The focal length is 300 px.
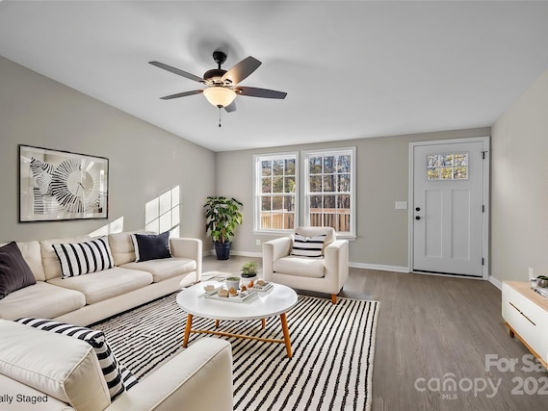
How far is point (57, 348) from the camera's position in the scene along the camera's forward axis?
0.82 meters

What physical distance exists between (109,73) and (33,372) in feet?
11.2

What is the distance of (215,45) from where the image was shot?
8.88 ft

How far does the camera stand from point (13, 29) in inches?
106

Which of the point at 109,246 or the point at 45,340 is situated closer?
the point at 45,340

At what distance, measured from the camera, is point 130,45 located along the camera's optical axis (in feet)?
9.28

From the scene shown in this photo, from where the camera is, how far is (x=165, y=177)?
203 inches

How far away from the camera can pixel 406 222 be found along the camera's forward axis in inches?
190

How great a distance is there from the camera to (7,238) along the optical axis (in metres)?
3.14

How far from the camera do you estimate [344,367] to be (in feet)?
6.90

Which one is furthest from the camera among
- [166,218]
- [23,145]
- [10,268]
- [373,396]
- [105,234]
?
[166,218]

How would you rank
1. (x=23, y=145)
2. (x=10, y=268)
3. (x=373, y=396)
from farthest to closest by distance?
(x=23, y=145), (x=10, y=268), (x=373, y=396)

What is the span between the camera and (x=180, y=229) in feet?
18.3

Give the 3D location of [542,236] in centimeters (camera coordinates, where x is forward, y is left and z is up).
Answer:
(279, -254, -29)

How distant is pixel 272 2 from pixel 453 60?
174 cm

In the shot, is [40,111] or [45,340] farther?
[40,111]

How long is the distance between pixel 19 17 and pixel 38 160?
143 centimetres

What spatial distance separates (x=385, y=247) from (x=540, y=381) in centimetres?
310

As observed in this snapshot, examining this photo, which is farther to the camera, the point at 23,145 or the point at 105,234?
the point at 105,234

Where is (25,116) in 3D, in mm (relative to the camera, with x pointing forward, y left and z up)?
(3247, 2690, 960)

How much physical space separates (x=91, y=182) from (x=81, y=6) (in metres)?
2.19

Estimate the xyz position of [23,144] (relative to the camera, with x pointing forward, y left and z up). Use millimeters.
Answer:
(3226, 2693, 653)

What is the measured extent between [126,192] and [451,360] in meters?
4.37
